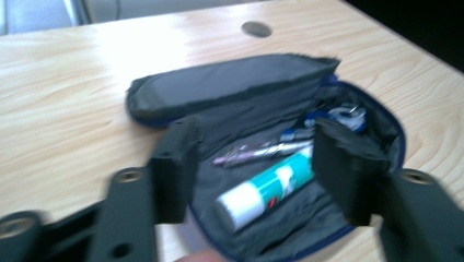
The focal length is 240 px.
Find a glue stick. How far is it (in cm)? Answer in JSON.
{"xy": [242, 204], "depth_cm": 16.2}
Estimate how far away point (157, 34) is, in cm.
33.4
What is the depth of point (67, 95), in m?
0.24
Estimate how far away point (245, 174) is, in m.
0.20
